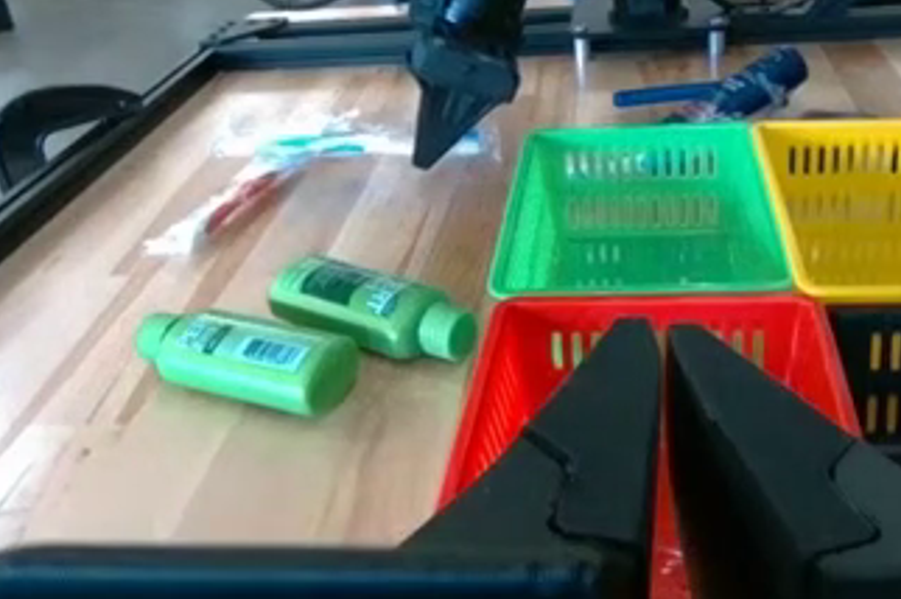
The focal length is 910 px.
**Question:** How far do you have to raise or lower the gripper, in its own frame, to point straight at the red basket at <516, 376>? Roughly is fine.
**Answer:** Down by 10 centimeters

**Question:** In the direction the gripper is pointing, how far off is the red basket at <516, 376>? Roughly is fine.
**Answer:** Approximately 18 centimeters

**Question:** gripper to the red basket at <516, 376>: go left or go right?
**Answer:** Left

